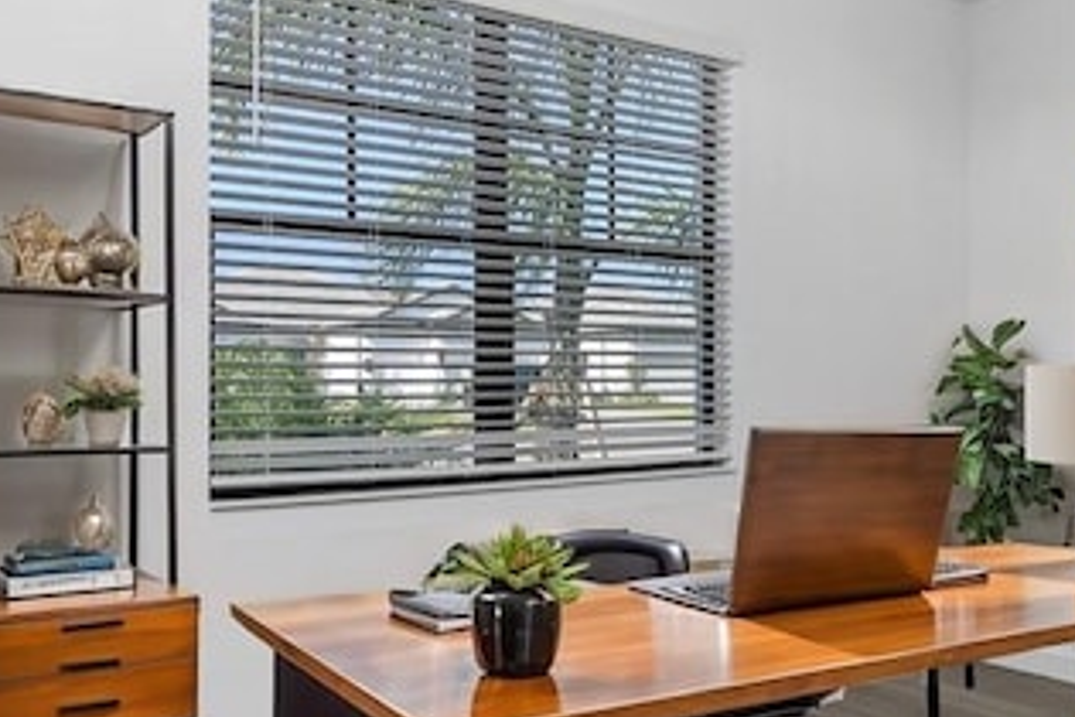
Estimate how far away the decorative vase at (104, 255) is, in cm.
268.8
